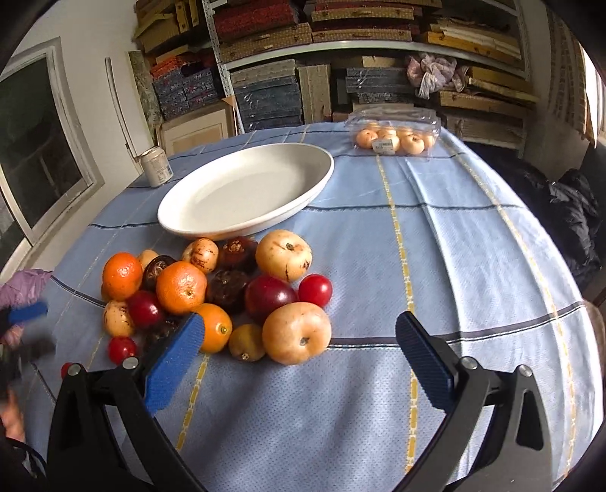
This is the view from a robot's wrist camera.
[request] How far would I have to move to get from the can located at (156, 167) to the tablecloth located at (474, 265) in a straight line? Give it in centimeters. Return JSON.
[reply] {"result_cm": 59.1}
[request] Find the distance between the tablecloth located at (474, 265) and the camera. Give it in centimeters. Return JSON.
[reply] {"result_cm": 17.5}
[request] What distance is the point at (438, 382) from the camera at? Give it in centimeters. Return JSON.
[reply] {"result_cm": 6.2}
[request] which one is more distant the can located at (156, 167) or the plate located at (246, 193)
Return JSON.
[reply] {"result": "can"}
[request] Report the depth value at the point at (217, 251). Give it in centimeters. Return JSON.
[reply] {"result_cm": 22.1}
